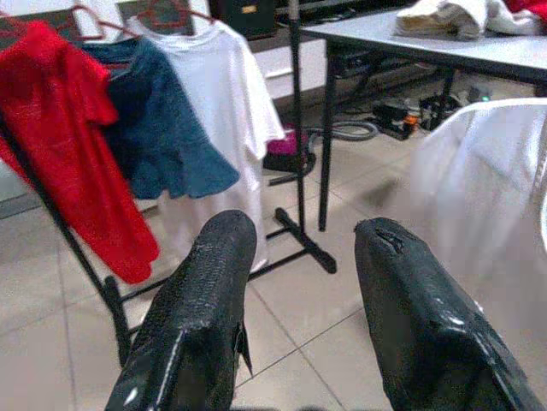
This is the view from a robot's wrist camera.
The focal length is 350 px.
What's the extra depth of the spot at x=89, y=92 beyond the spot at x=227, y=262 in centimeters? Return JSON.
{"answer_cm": 53.5}
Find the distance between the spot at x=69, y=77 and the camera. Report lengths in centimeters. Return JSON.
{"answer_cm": 59.7}
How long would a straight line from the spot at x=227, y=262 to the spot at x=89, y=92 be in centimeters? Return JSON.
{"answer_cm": 65.3}
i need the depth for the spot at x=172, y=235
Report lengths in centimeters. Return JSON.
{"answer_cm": 110.5}
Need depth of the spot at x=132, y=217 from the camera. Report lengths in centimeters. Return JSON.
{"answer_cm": 79.8}
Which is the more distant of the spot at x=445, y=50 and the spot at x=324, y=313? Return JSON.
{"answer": "spot at x=324, y=313"}
